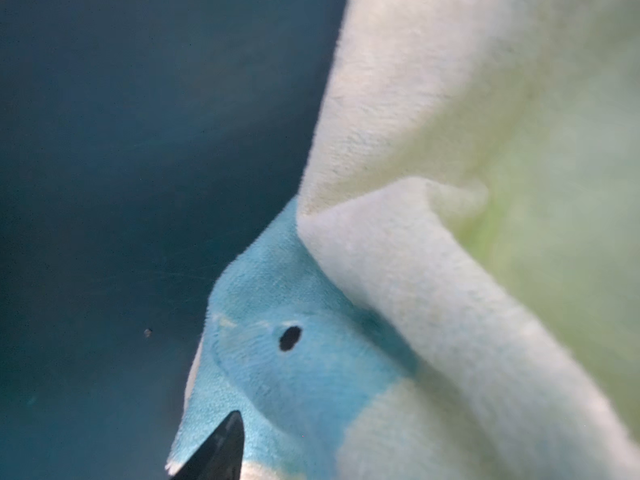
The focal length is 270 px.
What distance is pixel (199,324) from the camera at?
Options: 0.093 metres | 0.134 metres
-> 0.134 metres
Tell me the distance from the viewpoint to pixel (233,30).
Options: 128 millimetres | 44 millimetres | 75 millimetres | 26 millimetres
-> 128 millimetres
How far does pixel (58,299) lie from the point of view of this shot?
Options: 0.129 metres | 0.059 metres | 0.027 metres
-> 0.129 metres
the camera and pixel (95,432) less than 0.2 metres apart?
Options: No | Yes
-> Yes
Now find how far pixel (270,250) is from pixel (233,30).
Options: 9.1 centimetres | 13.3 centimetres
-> 9.1 centimetres
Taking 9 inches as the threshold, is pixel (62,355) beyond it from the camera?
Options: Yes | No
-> No
